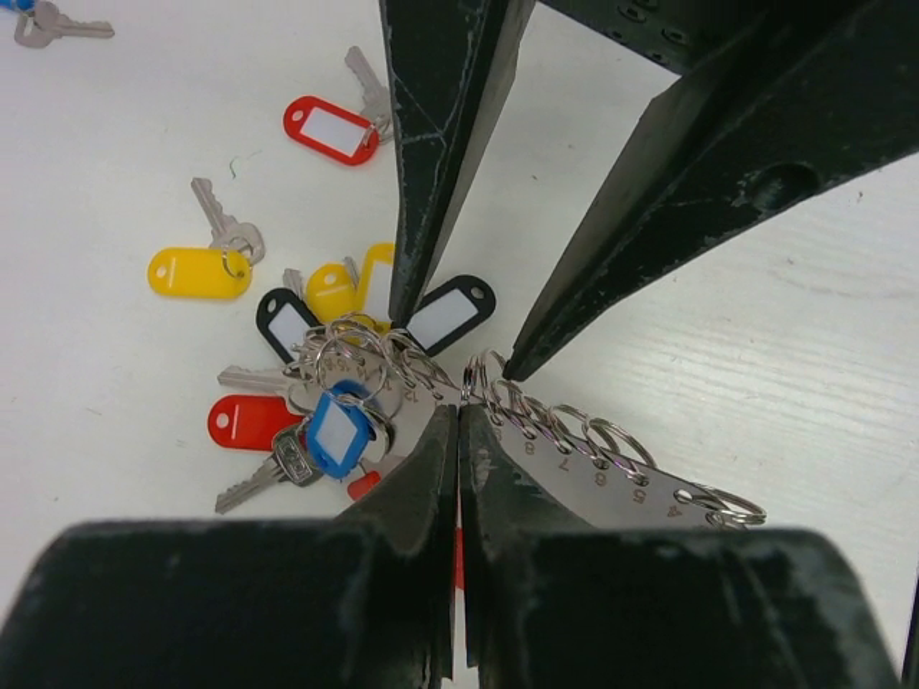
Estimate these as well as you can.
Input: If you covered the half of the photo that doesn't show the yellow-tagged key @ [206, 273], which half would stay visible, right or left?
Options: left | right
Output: left
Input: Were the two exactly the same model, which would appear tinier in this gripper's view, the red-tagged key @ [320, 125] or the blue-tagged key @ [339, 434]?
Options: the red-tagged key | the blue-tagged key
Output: the red-tagged key
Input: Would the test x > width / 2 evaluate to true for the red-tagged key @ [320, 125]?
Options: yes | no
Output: no
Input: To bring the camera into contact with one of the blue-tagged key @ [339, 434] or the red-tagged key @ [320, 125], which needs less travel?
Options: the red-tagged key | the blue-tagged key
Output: the blue-tagged key
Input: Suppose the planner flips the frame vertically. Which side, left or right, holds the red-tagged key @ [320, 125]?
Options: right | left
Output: left
